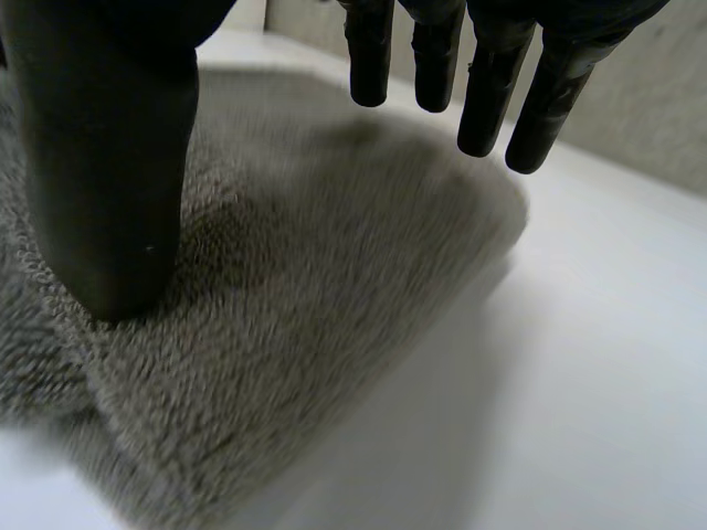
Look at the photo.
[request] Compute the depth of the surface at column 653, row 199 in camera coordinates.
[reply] 0.477 m
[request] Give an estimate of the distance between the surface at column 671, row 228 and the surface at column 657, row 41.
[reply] 0.247 m
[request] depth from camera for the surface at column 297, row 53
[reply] 0.731 m
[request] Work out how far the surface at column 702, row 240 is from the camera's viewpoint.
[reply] 0.404 m
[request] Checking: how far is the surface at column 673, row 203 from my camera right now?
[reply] 0.481 m
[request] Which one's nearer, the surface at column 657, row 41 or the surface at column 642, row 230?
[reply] the surface at column 642, row 230
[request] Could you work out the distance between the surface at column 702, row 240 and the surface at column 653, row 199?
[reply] 0.088 m
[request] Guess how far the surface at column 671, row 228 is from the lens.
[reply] 0.417 m
